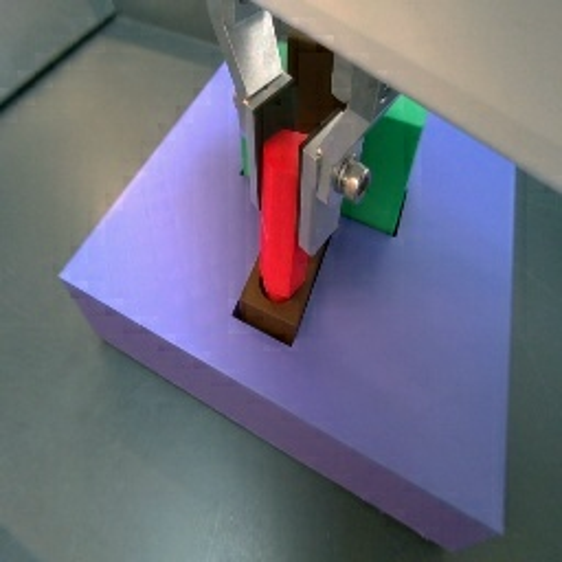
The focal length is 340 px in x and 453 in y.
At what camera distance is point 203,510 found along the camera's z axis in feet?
0.607

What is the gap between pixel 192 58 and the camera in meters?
0.398

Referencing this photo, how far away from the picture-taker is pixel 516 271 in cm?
25.7

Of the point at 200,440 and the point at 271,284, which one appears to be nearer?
the point at 271,284

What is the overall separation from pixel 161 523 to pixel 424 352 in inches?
6.02

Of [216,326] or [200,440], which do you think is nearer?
[216,326]

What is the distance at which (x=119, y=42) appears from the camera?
417 millimetres

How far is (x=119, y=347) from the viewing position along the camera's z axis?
223 mm

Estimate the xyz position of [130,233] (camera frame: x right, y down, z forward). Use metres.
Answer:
(-0.086, -0.021, 0.204)

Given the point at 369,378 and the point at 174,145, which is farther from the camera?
the point at 174,145

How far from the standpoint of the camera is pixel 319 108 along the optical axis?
0.163m

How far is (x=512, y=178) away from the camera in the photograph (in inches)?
8.79

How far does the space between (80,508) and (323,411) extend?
0.141 metres

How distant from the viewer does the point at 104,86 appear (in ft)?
1.227

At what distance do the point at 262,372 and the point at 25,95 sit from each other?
38.1 cm

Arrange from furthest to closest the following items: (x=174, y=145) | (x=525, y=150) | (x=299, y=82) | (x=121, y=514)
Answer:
(x=174, y=145)
(x=121, y=514)
(x=299, y=82)
(x=525, y=150)

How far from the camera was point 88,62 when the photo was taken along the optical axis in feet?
1.304

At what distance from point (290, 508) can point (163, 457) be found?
76mm

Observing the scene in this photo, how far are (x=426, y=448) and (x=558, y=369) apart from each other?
141mm

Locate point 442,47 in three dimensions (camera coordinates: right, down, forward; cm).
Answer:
(3.0, -3.2, 6.1)

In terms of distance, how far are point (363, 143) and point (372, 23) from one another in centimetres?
11.2

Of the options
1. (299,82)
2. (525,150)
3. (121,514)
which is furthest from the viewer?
(121,514)

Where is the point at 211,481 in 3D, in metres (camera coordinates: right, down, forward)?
(-0.035, 0.085, 0.192)
